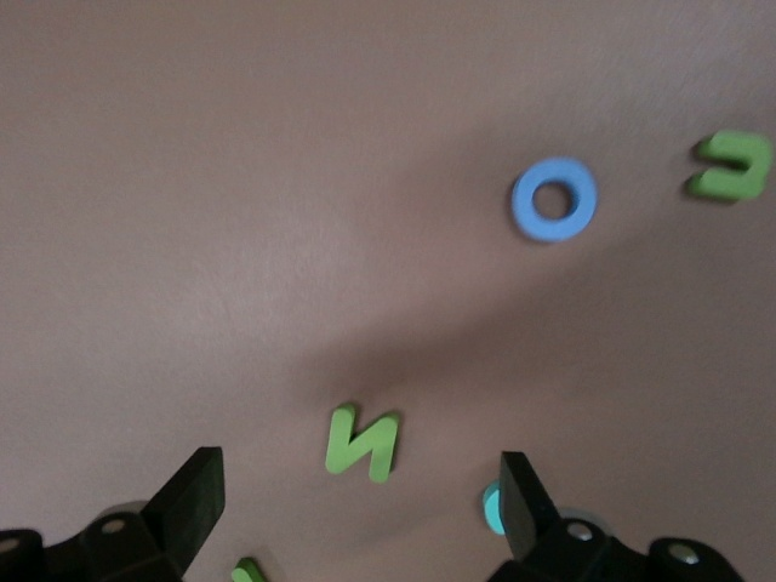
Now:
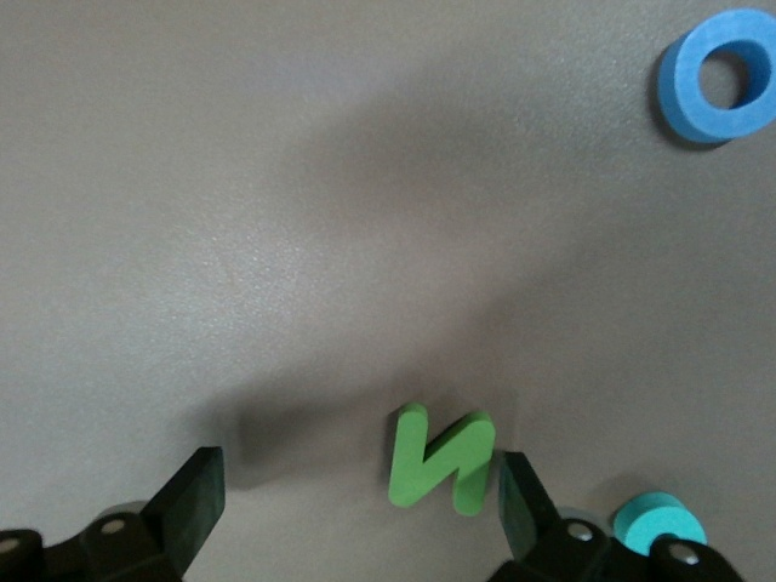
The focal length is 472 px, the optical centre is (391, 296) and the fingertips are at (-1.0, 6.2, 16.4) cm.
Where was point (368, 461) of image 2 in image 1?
[312, 442]
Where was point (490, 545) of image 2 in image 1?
[394, 505]
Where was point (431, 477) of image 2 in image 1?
[354, 454]
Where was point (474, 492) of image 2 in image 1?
[383, 467]
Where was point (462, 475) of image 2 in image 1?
[375, 455]
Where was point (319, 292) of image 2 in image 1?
[286, 326]
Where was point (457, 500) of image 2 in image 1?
[372, 471]
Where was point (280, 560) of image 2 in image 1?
[252, 507]
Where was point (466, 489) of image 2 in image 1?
[377, 464]
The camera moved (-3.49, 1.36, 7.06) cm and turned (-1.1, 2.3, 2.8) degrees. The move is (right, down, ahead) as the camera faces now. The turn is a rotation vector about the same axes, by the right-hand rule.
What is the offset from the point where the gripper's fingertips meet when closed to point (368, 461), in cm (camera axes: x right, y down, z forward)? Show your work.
Same point in image 1: (312, 442)
Lens distortion: small
Corrected for the turn = (312, 442) rotated by (1.1, -2.3, -2.8) degrees = (300, 437)
Parallax in x = 300 - 368 = -68 px
Pixels from centre = 300 - 391 = -91 px
Depth = (focal length * move right - pixels from centre * move ahead) / parallax = (472 * (-3.49) - (-91) * 7.06) / (-68) = (-1647.28 - (-642.46)) / (-68) = -1004.82 / (-68) = 14.8 cm
Right of the camera = (x - centre x) * depth / focal length = (368 - 391) * 14.8 / 472 = -0.7 cm
Down from the camera = (y - centre y) * depth / focal length = (461 - 296) * 14.8 / 472 = 5.2 cm
From the fingertips = (right, down, depth) - fingertips = (-0.7, 5.2, 14.8) - (-1.0, 6.2, 16.4) = (0.3, -1.0, -1.6) cm
Between the fingers? maybe
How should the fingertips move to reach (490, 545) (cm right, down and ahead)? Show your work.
Same point in image 1: (394, 505)
Lens distortion: small
Corrected for the turn = (394, 505) rotated by (1.1, -2.3, -2.8) degrees = (385, 494)
Parallax in x = 385 - 490 = -105 px
Pixels from centre = 385 - 391 = -6 px
Depth = (focal length * move right - pixels from centre * move ahead) / parallax = (472 * (-3.49) - (-6) * 7.06) / (-105) = (-1647.28 - (-42.36)) / (-105) = -1604.92 / (-105) = 15.3 cm
Right of the camera = (x - centre x) * depth / focal length = (490 - 391) * 15.3 / 472 = 3.2 cm
Down from the camera = (y - centre y) * depth / focal length = (545 - 296) * 15.3 / 472 = 8.1 cm
From the fingertips = (right, down, depth) - fingertips = (3.2, 8.1, 15.3) - (-1.0, 6.2, 16.4) = (4.2, 1.9, -1.1) cm
Between the fingers? no
